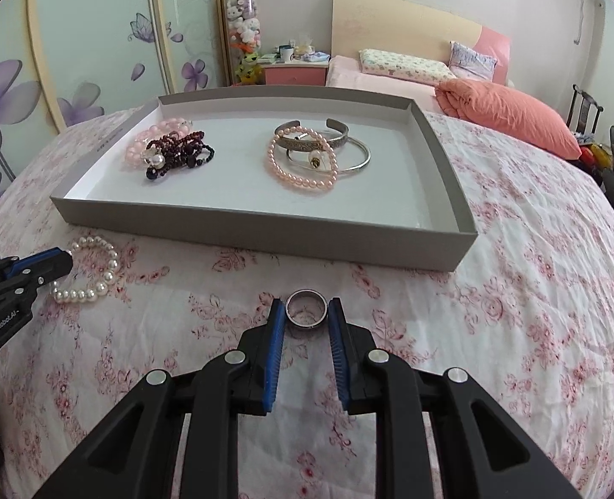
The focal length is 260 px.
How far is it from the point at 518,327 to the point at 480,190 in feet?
0.430

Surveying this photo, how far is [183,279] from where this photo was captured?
0.141 m

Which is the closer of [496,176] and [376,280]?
[376,280]

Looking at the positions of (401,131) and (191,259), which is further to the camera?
(401,131)

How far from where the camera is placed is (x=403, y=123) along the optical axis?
0.250 metres

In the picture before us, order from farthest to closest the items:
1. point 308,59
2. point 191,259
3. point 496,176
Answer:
1. point 308,59
2. point 496,176
3. point 191,259

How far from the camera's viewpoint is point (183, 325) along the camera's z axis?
12.4cm

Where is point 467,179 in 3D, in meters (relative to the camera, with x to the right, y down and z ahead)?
(0.149, -0.063, 0.203)

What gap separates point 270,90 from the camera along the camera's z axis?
0.847ft

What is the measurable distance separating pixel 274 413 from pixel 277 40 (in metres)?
2.288

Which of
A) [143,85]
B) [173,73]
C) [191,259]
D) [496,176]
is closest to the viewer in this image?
[191,259]

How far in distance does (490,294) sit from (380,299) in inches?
2.94

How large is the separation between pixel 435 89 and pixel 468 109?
1.656 ft

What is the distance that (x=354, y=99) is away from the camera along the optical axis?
252 millimetres

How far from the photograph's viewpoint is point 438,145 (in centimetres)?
17.7

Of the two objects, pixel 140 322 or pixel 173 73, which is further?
pixel 173 73

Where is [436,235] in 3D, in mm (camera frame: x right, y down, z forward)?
(63, -7, 118)

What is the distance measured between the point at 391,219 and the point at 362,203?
23 millimetres

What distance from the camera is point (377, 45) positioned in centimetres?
146.5

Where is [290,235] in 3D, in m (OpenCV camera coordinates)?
(-0.008, -0.007, 0.133)

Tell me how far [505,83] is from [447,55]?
573mm

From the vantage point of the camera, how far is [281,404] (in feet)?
0.335

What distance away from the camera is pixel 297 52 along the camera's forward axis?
1538mm
